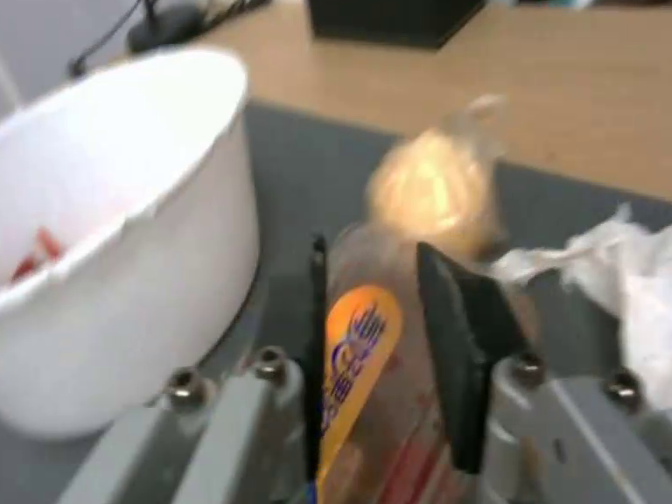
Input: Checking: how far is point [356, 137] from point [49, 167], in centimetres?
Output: 26.2 cm
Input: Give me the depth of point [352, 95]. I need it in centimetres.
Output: 48.2 cm
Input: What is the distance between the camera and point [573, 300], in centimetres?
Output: 22.6 cm
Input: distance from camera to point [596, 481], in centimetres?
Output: 5.9 cm
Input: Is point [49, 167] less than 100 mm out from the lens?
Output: no
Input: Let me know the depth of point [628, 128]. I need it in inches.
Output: 12.5 in
